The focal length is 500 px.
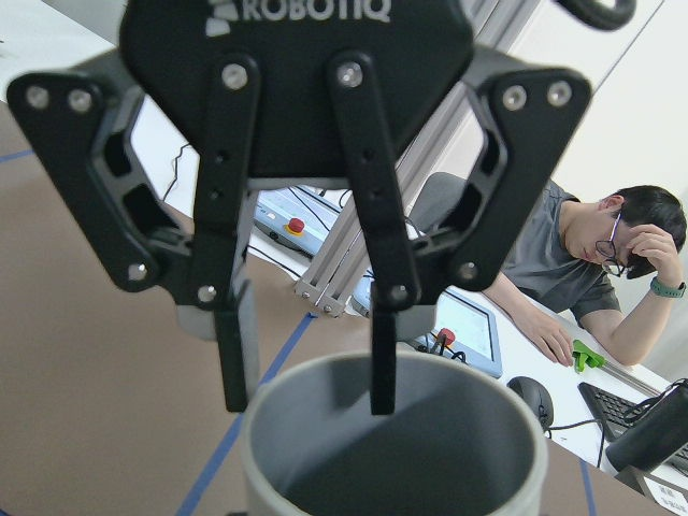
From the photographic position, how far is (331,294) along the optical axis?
614 millimetres

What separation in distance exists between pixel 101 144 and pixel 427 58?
0.080 meters

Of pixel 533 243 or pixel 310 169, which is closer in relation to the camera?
pixel 310 169

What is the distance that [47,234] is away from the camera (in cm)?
50.9

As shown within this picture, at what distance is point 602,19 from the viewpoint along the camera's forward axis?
0.119 meters

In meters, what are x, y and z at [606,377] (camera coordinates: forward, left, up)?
(1.141, -0.601, -0.279)

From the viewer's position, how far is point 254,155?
0.391ft

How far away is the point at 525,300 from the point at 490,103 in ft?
3.609

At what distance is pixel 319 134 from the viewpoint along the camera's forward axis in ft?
0.385

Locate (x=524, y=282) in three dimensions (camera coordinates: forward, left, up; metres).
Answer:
(1.311, -0.471, -0.068)

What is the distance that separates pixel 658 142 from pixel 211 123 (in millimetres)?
2569

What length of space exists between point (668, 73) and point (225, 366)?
2520mm

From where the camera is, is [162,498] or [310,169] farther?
[162,498]

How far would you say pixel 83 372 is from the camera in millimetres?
406

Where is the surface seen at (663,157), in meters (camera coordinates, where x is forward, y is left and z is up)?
(2.220, -1.427, 0.443)

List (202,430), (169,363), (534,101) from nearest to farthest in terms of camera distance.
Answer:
(534,101), (202,430), (169,363)

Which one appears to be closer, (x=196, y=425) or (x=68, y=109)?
(x=68, y=109)

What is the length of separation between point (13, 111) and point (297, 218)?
2.653 ft

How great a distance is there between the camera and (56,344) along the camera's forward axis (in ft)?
1.361

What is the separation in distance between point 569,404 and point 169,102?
1.014m

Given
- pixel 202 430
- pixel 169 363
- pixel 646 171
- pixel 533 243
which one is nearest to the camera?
pixel 202 430

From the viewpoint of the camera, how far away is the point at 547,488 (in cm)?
56.7

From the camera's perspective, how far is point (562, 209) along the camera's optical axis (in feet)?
4.268
